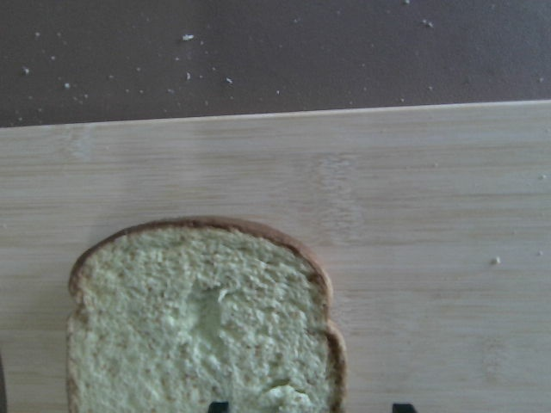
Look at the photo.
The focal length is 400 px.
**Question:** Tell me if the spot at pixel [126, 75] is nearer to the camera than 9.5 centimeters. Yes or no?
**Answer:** No

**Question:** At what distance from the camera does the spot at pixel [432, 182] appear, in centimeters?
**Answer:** I'd say 16.4 centimeters.

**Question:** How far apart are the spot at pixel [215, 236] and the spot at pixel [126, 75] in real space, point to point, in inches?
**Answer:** It's about 3.5 inches.

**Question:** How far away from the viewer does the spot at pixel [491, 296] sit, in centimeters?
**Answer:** Looks like 16.6 centimeters.

